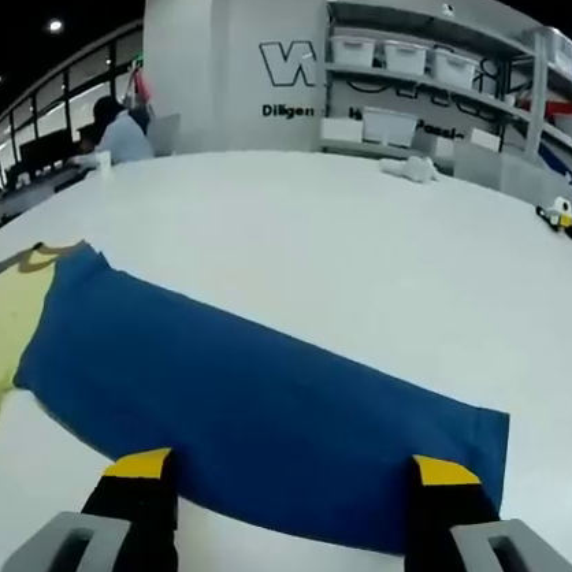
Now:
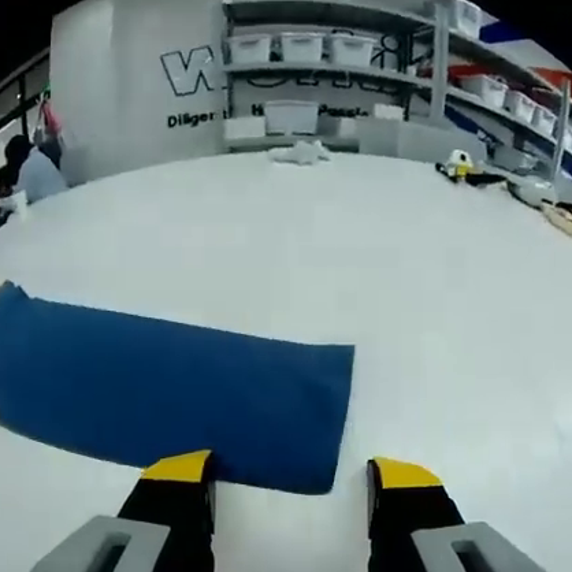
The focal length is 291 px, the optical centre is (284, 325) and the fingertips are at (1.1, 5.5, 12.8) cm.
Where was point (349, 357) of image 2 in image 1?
[506, 424]
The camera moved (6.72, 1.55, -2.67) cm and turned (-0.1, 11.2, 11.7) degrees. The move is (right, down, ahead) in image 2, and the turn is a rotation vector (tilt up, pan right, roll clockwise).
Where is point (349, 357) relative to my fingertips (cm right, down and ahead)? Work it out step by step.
In image 1: (506, 424)
Lens distortion: too large to triangulate
Estimated depth: about 16.9 cm
Right of the camera = (x - centre x) * depth / focal length = (349 - 284) * 16.9 / 291 = 3.8 cm
Down from the camera = (y - centre y) * depth / focal length = (357 - 325) * 16.9 / 291 = 1.9 cm
From the fingertips = (right, down, depth) - fingertips = (3.8, 1.9, 16.9) - (1.1, 5.5, 12.8) = (2.7, -3.6, 4.1) cm
If I closed now, would that point be between the fingertips? no
